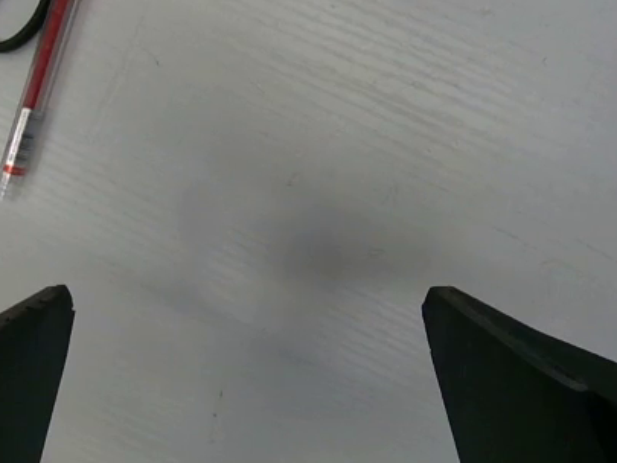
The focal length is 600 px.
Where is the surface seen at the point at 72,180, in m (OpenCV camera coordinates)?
(-0.088, -0.019, 0.215)

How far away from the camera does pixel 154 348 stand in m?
0.227

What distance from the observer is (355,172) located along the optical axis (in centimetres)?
21.4

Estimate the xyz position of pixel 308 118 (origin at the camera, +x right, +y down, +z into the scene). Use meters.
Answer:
(0.000, -0.040, 0.210)

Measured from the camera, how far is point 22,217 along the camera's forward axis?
0.715 ft

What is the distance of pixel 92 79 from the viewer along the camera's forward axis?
0.208 meters

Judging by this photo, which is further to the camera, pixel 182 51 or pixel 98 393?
pixel 98 393

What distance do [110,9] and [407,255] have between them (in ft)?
0.450

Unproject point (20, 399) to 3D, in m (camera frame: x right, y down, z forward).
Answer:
(-0.056, 0.033, 0.114)

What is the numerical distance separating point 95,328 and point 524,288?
16.0cm

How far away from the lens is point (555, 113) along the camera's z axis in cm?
21.0

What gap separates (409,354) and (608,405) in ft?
0.488

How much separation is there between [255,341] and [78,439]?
84 mm

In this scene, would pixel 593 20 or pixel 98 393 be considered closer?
pixel 593 20

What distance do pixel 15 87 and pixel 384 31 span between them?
0.440 ft

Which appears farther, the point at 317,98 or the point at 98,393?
the point at 98,393

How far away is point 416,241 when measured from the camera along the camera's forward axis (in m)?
0.218

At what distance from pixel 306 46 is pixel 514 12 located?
0.070m

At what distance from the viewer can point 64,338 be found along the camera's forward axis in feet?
0.465

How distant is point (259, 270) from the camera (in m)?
0.221

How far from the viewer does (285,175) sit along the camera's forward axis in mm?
214
